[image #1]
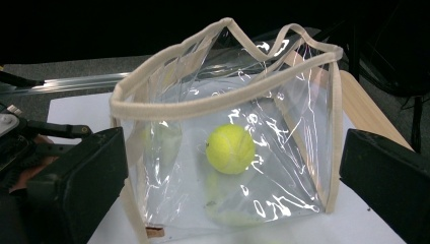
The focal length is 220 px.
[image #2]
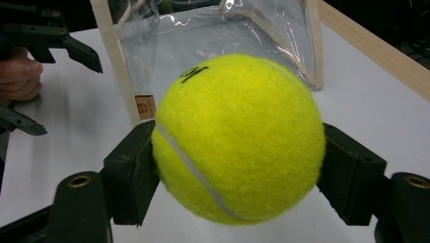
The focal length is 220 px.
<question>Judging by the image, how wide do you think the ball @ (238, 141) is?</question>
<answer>6.0 cm.</answer>
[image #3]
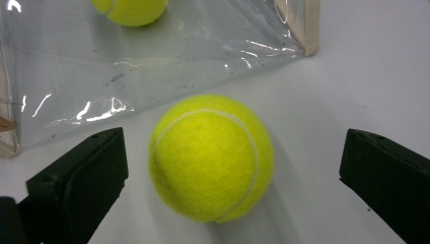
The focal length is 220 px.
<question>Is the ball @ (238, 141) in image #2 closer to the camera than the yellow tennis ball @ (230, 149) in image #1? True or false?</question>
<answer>True.</answer>
